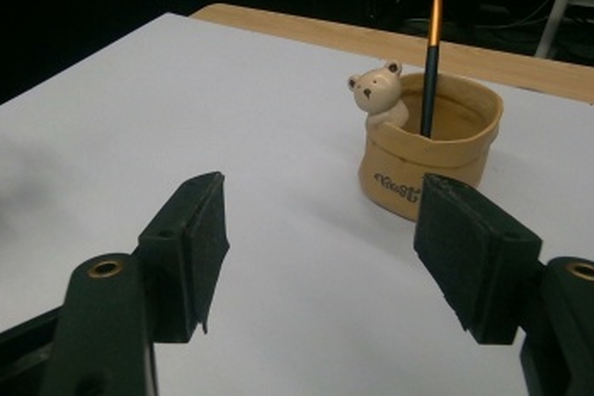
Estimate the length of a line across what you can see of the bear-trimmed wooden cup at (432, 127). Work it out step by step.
Real size ≈ 9.7 cm
Opposite edges: (402, 214), (450, 75)
Apparent size = √((450 − 402)² + (214 − 75)²) = 147 px
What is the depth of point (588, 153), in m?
0.278
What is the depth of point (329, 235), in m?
0.267
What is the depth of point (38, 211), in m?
0.336
